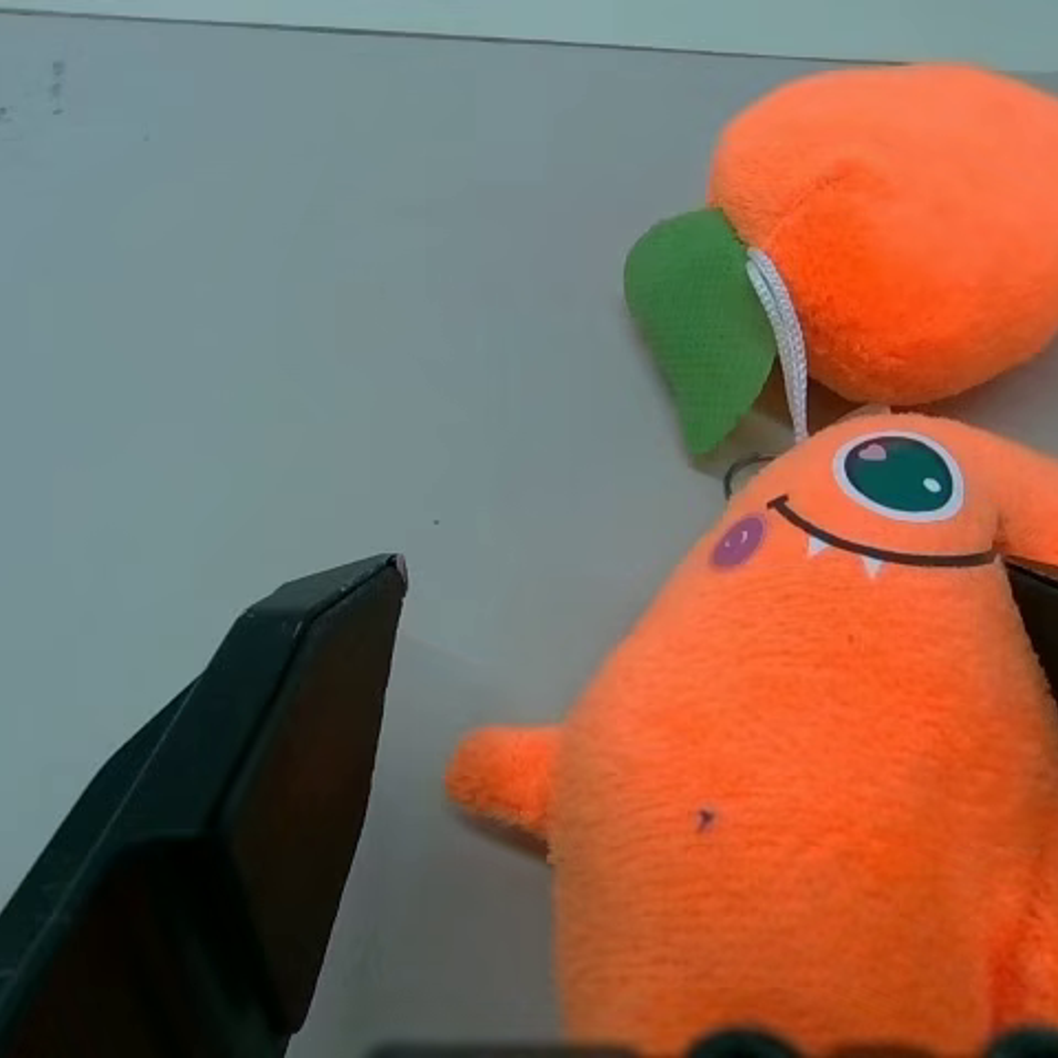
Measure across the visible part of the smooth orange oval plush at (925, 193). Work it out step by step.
True size ≈ 5.6 cm
Edge pixels: (854, 72), (1024, 360)
Apparent size = √((1024 − 854)² + (360 − 72)²) = 334 px
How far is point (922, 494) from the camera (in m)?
0.10
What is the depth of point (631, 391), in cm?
14.9
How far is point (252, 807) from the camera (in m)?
0.06
